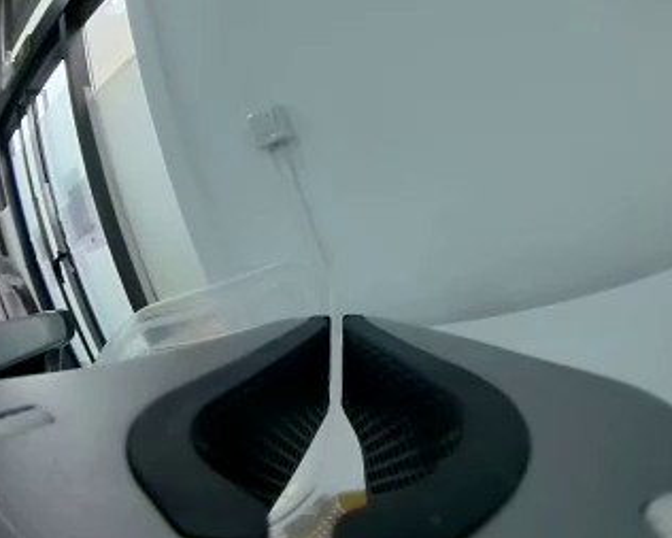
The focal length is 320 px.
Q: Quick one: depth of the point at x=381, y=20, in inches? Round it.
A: approx. 20 in
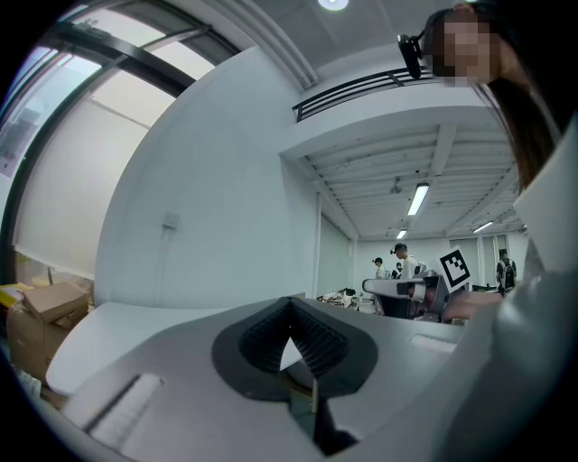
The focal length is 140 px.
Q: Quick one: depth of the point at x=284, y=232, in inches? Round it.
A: approx. 62 in
